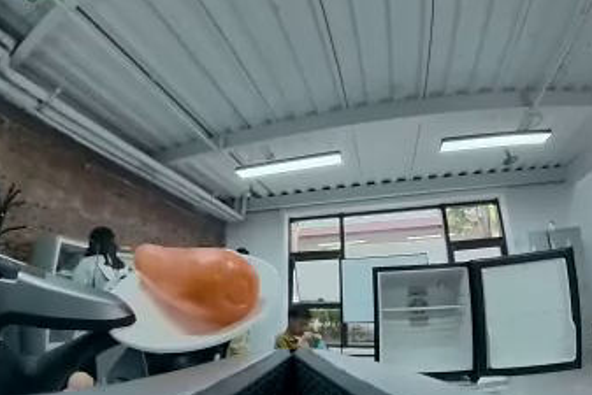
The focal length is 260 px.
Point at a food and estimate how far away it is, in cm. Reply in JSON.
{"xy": [209, 287], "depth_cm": 14.4}
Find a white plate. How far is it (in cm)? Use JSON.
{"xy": [158, 330], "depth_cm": 15.2}
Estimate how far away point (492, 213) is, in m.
3.649
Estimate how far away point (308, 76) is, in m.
2.080
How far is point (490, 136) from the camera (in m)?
2.136
